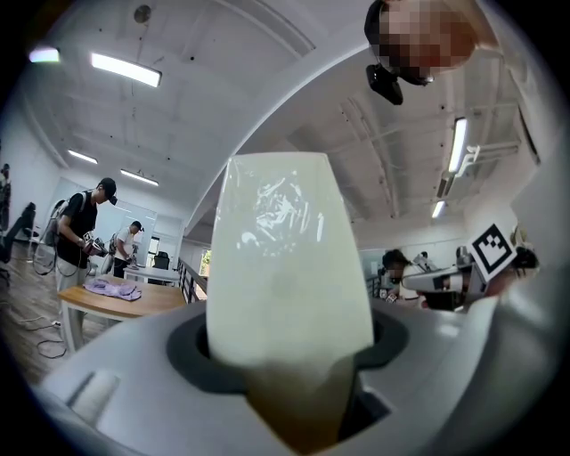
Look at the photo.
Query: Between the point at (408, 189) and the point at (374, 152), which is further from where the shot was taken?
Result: the point at (408, 189)
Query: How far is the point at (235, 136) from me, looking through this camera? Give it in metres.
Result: 2.35m
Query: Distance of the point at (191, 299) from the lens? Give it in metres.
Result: 1.39m
